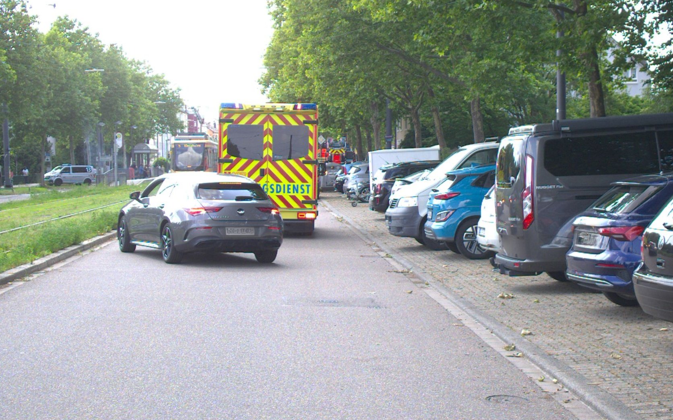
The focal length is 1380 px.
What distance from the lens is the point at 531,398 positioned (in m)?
9.39

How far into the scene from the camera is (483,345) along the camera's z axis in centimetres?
1230

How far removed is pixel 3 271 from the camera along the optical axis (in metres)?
17.4

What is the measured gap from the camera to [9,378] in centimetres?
993

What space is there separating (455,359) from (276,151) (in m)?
18.7

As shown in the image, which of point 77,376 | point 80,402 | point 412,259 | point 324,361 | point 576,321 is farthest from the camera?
point 412,259

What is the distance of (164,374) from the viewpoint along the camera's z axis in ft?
33.7

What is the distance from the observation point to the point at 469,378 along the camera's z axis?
33.7 feet

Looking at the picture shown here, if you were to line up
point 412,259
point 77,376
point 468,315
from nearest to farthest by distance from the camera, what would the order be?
1. point 77,376
2. point 468,315
3. point 412,259

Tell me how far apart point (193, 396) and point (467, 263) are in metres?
13.0

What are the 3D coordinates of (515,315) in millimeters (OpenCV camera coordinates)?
(1878, 1106, 14546)

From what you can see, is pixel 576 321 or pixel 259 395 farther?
pixel 576 321

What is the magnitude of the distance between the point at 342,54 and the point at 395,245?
31.9 metres

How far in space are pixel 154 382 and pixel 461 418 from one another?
7.76ft

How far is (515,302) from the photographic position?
1587 centimetres

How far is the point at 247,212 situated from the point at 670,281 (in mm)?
11354

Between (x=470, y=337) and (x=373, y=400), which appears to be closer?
(x=373, y=400)

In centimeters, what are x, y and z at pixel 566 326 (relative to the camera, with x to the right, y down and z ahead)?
(224, 113, 1347)

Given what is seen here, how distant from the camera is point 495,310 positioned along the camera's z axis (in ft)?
49.6

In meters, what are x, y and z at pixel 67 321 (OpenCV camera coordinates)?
(-2.63, 1.09, 13.47)

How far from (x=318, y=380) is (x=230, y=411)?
4.76 feet

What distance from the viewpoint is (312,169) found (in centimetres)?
2973

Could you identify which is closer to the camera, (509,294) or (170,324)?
(170,324)
